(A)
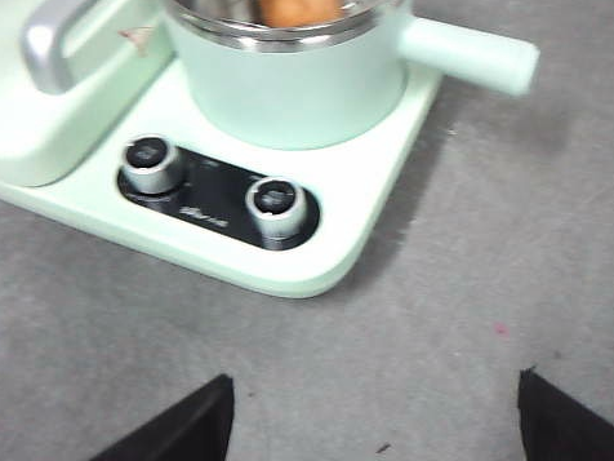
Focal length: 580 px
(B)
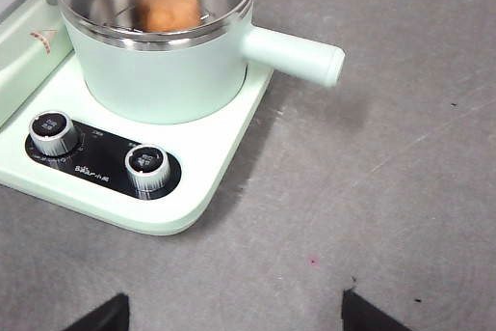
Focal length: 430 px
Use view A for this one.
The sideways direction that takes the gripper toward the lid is left.
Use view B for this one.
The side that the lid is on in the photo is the left.
